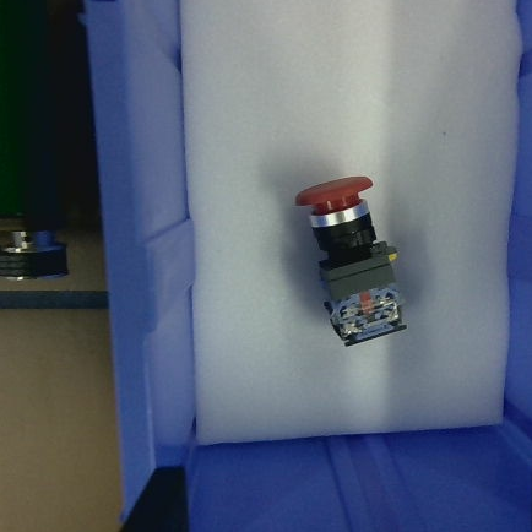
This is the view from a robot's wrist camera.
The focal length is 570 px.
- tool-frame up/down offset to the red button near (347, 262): 0.05 m up
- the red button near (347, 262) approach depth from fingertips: 0.12 m
